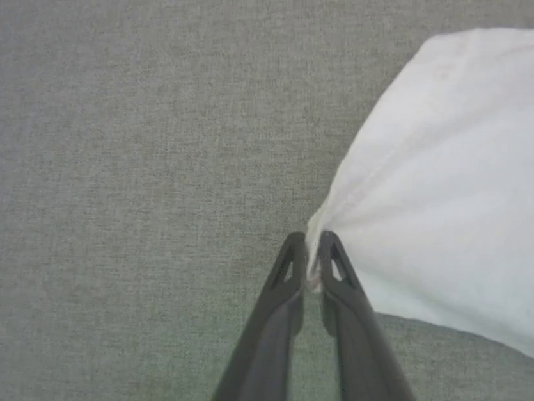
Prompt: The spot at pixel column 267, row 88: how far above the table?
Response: It's 0.0 inches up.

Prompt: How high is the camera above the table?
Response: The camera is at 5.1 inches.

